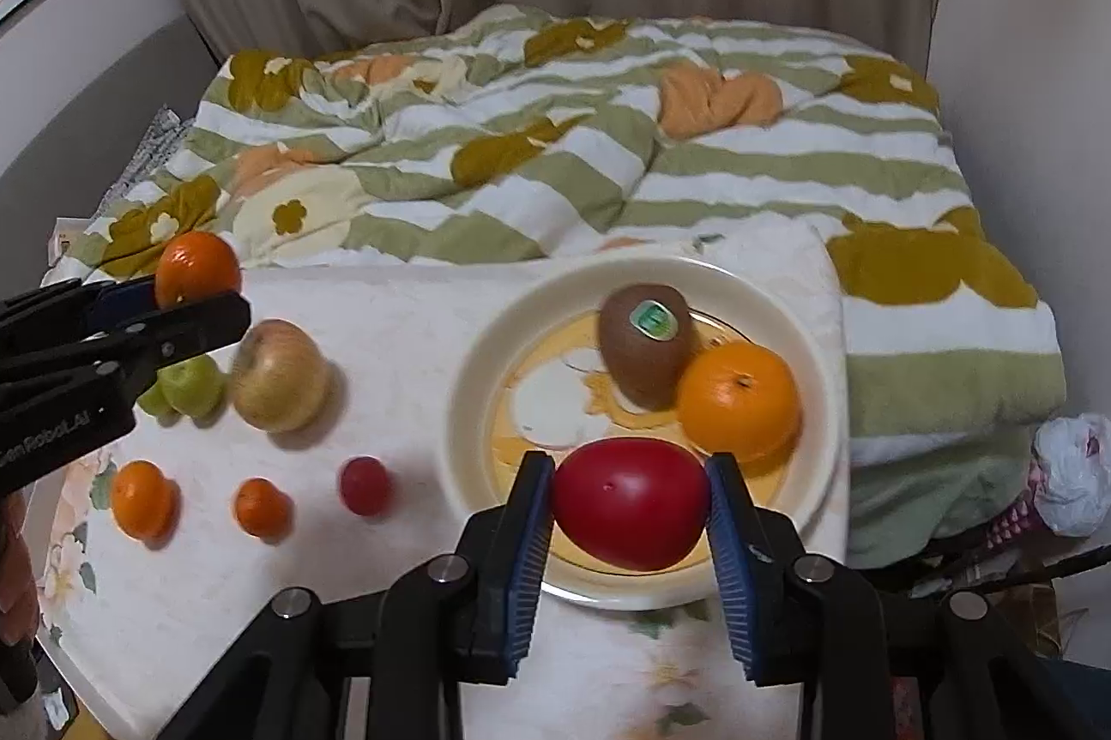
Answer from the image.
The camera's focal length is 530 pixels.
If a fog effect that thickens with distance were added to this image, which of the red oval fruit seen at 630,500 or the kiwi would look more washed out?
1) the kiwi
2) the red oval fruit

1

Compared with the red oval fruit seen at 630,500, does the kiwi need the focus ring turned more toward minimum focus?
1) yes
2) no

2

